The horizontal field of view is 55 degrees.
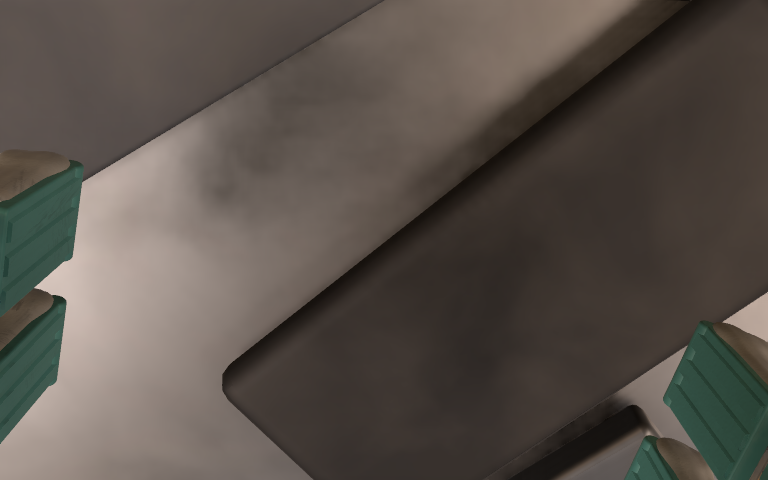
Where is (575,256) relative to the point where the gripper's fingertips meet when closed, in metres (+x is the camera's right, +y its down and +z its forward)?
(0.047, -0.018, 0.025)

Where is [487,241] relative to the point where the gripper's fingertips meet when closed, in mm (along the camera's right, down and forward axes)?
(26, -21, 24)

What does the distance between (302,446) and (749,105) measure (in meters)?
0.135

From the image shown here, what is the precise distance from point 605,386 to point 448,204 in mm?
63

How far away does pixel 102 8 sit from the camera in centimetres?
16.1

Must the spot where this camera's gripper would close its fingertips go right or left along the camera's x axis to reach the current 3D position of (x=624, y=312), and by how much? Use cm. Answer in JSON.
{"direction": "right", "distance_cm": 6.0}

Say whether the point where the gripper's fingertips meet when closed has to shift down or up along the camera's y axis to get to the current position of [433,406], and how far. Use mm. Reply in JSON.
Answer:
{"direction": "down", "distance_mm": 21}

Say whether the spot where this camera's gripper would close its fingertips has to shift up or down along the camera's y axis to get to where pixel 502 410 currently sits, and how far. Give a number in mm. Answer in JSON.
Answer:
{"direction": "down", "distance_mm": 22}

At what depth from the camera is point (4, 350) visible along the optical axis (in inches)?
4.83

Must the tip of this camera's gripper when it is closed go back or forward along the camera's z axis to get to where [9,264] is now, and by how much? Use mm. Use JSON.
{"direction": "back", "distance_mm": 36}

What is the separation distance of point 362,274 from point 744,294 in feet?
0.301

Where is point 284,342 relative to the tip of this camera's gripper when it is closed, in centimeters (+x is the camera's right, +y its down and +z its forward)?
(-2.2, 0.4, 3.5)

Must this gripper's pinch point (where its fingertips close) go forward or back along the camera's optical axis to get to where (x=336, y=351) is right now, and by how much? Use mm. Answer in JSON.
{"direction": "forward", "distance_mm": 34}

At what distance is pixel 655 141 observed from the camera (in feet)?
0.533

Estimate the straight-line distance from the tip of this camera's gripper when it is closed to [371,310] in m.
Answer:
0.031

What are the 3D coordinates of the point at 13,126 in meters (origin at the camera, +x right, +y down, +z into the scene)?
(-0.086, -0.026, 0.171)

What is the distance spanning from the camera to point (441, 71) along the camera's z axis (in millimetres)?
170

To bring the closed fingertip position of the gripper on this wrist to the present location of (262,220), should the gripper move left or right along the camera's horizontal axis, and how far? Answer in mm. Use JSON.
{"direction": "left", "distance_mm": 28}

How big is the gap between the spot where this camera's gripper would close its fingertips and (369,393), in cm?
4.2

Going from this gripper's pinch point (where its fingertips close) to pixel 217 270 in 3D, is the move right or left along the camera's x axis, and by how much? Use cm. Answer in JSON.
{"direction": "left", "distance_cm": 4.0}
